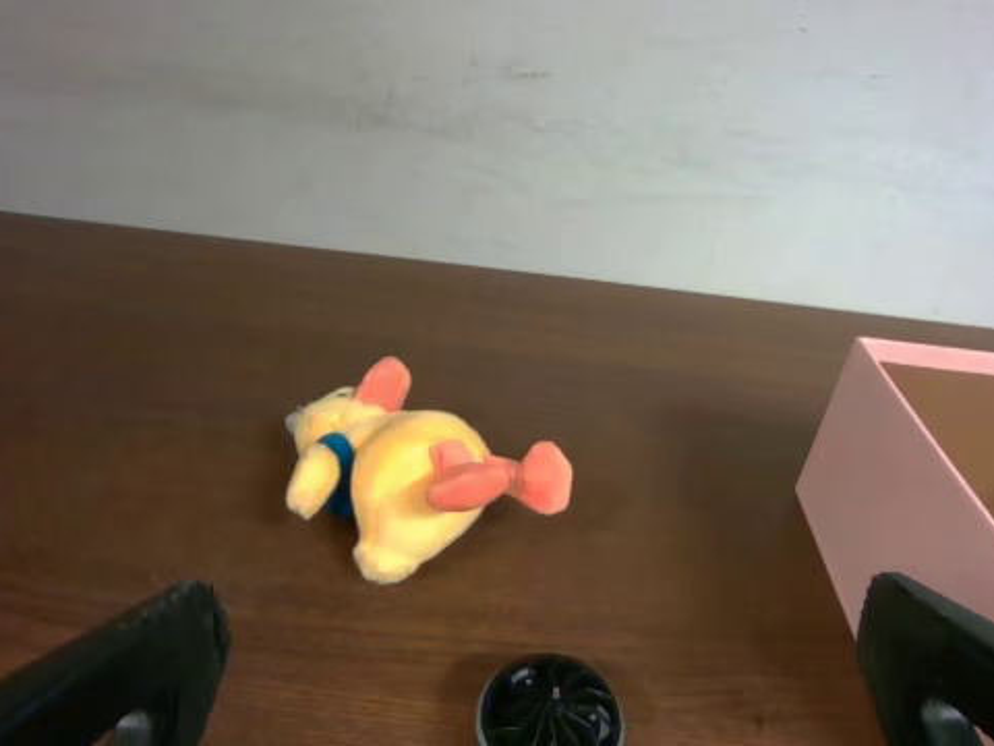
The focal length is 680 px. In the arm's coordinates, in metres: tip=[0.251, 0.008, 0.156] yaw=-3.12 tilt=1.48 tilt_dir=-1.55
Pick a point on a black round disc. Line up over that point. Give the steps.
Black round disc: at (547, 701)
Where the gripper would land: below the picture
Gap right in the picture ≈ 0.020 m
Gap up in the picture ≈ 0.082 m
Picture right, in the arm's axes = (cos(yaw), sin(yaw)) = (cos(-3.12), sin(-3.12)) = (-1.000, -0.022)
Picture up, in the arm's axes = (-sin(yaw), cos(yaw)) = (0.022, -1.000)
Move = gap right × picture right + gap up × picture up = 0.020 × (-1.000, -0.022) + 0.082 × (0.022, -1.000) = (-0.018, -0.082) m
Goal = tip + move = (0.251, 0.008) + (-0.018, -0.082) = (0.233, -0.074) m
Length of the move = √((-0.018)² + (-0.082)²) = 0.084 m
Lined up already (within 0.02 m)? 0.084 ≥ 0.02, so no
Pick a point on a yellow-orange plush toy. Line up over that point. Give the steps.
Yellow-orange plush toy: at (400, 467)
Where the gripper would land: below the picture
Gap right in the picture ≈ -0.049 m
Gap up in the picture ≈ 0.167 m
Picture right, in the arm's axes = (cos(yaw), sin(yaw)) = (cos(-3.12), sin(-3.12)) = (-1.000, -0.022)
Picture up, in the arm's axes = (-sin(yaw), cos(yaw)) = (0.022, -1.000)
Move = gap right × picture right + gap up × picture up = -0.049 × (-1.000, -0.022) + 0.167 × (0.022, -1.000) = (0.053, -0.166) m
Goal = tip + move = (0.251, 0.008) + (0.053, -0.166) = (0.304, -0.158) m
Length of the move = √(0.053² + (-0.166)²) = 0.174 m
Lined up already (within 0.02 m)? 0.174 ≥ 0.02, so no
